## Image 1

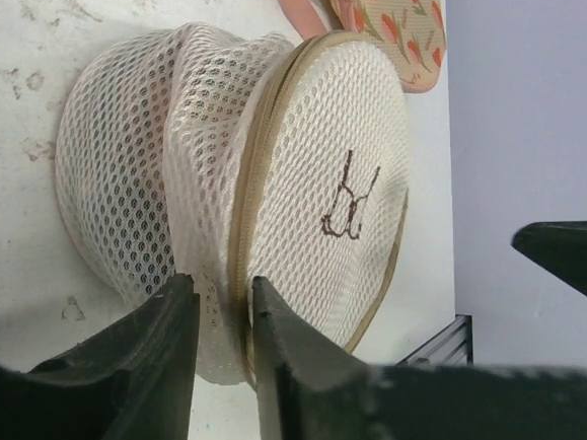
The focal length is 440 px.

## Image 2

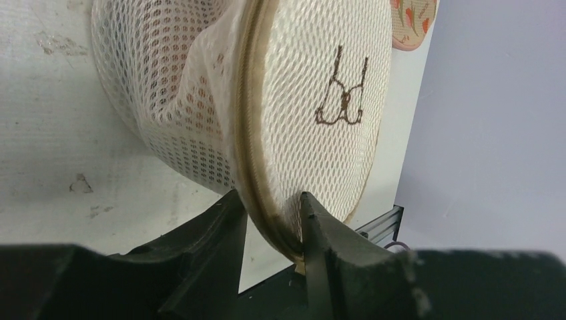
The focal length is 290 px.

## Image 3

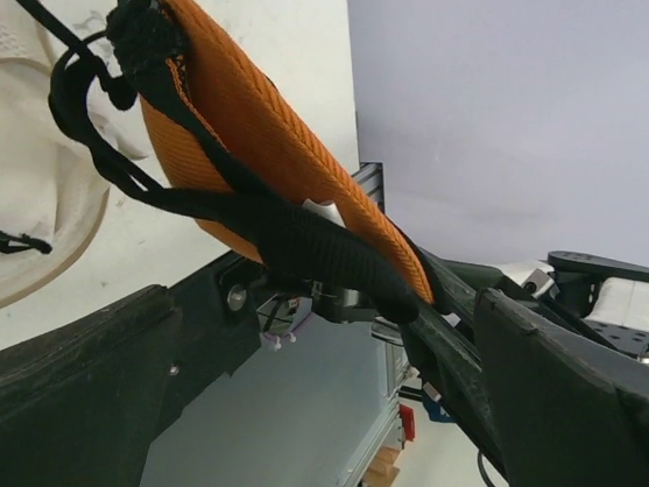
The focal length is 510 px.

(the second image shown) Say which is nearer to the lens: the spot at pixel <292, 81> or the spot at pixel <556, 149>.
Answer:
The spot at pixel <292, 81>.
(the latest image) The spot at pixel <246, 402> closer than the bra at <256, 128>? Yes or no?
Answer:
No.
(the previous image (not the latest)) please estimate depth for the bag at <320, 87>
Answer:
12.9cm.
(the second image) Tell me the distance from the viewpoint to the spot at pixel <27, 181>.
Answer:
15.5cm.
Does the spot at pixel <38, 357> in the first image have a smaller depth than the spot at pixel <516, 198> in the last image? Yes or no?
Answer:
Yes.
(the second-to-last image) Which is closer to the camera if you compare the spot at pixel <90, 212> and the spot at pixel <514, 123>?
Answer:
The spot at pixel <90, 212>.
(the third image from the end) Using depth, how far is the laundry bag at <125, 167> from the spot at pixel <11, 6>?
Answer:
9.9cm.
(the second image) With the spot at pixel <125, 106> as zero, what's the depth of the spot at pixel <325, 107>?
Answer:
-4.3cm.
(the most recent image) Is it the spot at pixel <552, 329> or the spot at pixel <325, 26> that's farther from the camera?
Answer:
The spot at pixel <325, 26>.
